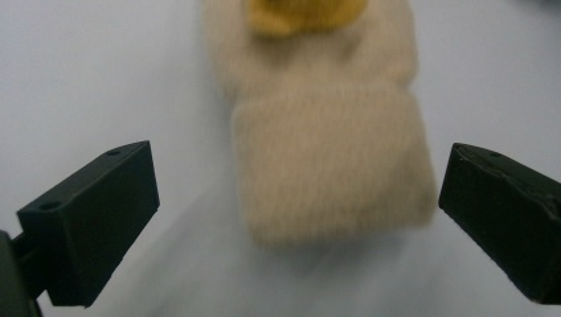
How wide is the cuff from the gripper's point of view?
[1] 3.2 cm
[2] 6.7 cm
-> 2
Report the depth value at the cuff.
[1] 9.3 cm
[2] 5.6 cm
[3] 15.6 cm
-> 1
